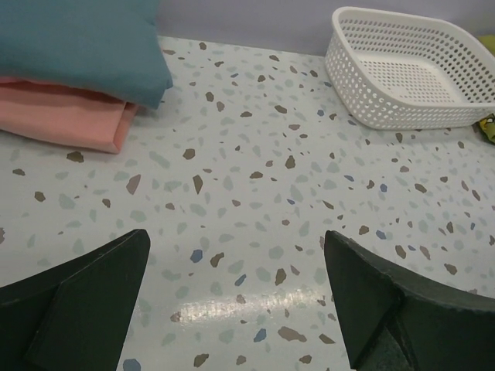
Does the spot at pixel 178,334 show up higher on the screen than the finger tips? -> No.
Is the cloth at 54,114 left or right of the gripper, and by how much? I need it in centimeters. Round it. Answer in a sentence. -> The horizontal offset in the image from the tool tip to the cloth at 54,114 is 20 cm left.
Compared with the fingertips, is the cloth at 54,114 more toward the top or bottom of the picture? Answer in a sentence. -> The cloth at 54,114 is closer to the top edge than the fingertips.
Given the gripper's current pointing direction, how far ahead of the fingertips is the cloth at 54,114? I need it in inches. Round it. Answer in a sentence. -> Counting only the direction the gripper points, the cloth at 54,114 is ahead of the jaw tips by 8 in.
